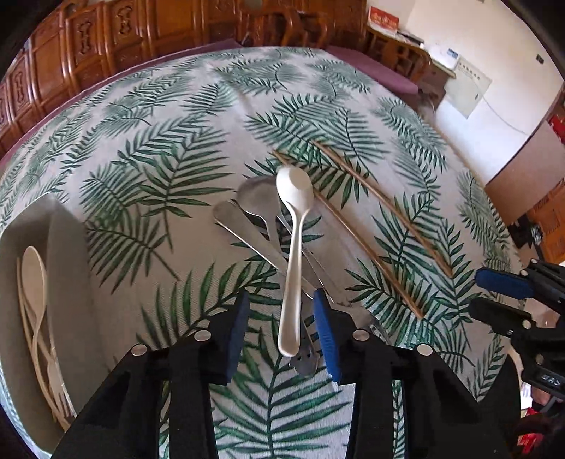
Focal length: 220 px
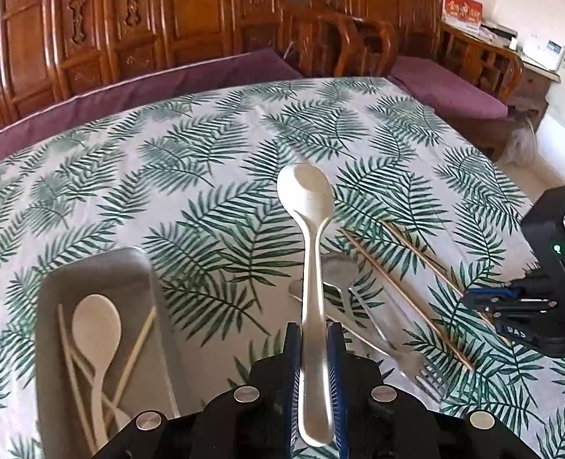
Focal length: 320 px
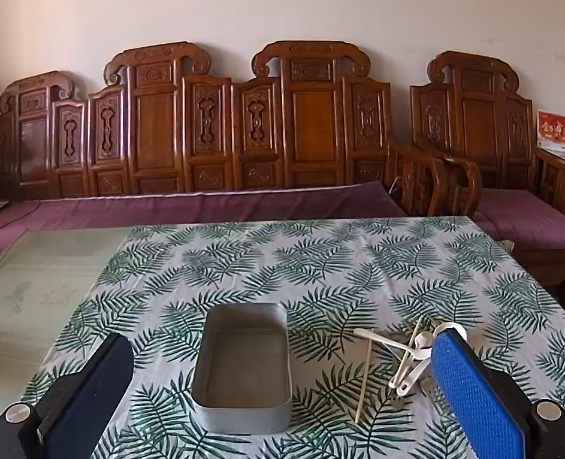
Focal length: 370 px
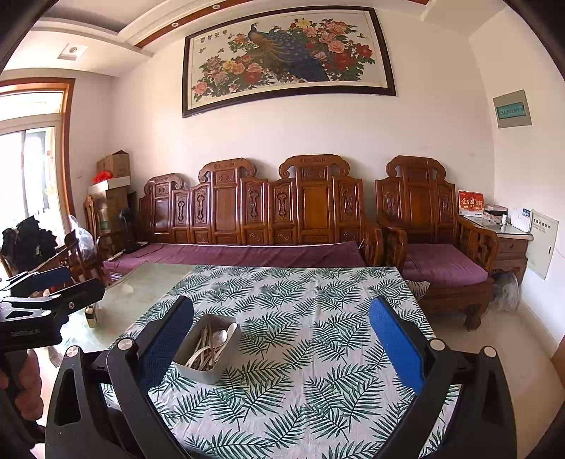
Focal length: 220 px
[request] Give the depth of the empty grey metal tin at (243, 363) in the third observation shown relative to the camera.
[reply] 517 mm
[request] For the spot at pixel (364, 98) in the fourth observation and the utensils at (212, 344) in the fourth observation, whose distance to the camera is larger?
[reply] the spot at pixel (364, 98) in the fourth observation
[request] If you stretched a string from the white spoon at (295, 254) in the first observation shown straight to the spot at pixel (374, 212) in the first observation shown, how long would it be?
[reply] 97 mm
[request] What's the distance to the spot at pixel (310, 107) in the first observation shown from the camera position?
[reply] 259 mm
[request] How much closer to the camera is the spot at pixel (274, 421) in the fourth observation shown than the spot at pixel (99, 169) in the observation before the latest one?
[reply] 1260 mm
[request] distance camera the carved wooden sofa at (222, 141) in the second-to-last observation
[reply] 1563 mm
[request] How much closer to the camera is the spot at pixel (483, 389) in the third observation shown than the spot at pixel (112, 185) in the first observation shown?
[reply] 85 mm
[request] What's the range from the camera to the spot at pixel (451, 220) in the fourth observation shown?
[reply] 1302 mm
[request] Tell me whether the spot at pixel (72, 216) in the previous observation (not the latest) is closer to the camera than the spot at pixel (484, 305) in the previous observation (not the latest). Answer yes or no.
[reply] no
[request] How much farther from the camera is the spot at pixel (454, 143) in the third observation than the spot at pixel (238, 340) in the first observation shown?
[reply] 1477 mm
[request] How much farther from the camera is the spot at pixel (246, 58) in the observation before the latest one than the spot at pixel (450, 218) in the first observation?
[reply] 1315 mm
